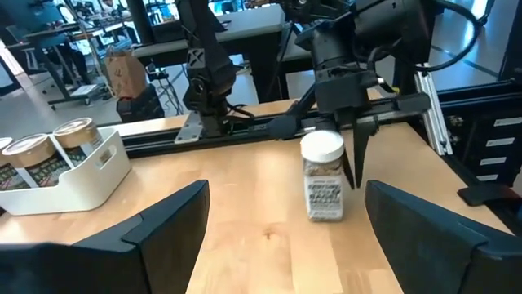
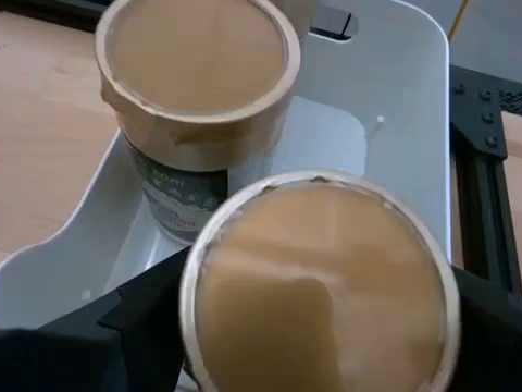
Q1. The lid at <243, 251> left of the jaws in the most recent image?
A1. yes

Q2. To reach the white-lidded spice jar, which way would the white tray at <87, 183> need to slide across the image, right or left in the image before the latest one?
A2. right

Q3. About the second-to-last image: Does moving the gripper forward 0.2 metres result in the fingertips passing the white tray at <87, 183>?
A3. no

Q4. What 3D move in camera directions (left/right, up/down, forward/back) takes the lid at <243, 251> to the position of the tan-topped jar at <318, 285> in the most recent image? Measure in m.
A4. right 0.016 metres / down 0.007 metres / back 0.003 metres

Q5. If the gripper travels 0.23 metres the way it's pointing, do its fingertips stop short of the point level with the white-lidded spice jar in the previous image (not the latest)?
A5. no

